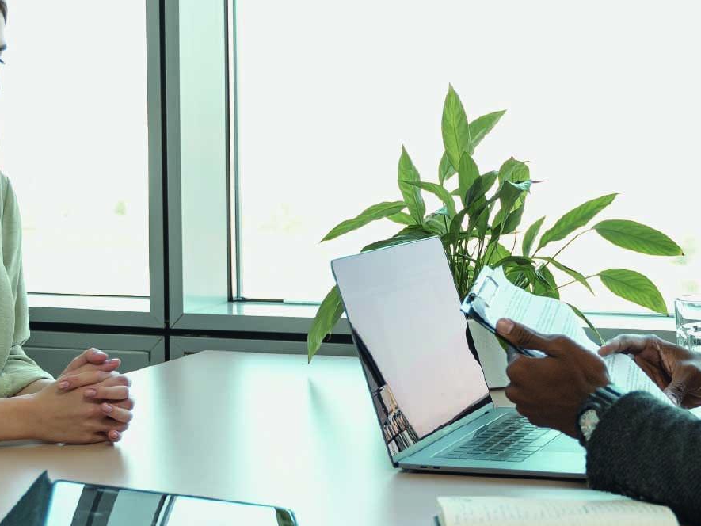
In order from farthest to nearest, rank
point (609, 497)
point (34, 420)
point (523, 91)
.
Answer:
1. point (523, 91)
2. point (34, 420)
3. point (609, 497)

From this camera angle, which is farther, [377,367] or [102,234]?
[102,234]

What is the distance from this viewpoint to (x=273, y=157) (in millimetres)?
2715

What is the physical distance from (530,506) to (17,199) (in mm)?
1054

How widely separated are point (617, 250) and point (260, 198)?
2.56 ft

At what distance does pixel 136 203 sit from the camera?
279 centimetres

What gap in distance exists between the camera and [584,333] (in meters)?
1.70

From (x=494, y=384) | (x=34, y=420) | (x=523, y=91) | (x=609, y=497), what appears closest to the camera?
(x=609, y=497)

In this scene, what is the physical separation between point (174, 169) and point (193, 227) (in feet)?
0.43

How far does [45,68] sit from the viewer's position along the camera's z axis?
9.34 feet

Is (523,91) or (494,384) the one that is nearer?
(494,384)

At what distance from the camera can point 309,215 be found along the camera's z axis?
2679mm

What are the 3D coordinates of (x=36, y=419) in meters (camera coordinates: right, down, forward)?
(-0.34, 0.17, 1.44)

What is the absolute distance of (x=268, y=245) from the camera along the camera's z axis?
2.76 m

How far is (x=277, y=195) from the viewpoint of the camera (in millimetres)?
2715

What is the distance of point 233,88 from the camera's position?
2747mm

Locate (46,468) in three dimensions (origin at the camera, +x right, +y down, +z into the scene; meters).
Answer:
(-0.30, 0.21, 1.34)

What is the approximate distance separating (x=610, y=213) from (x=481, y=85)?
36 centimetres

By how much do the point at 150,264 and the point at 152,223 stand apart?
8 cm

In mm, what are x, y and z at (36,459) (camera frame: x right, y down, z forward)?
(-324, 205, 1381)

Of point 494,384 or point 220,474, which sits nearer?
point 220,474

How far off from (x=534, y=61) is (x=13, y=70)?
3.81ft

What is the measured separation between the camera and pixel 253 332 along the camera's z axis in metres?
2.56
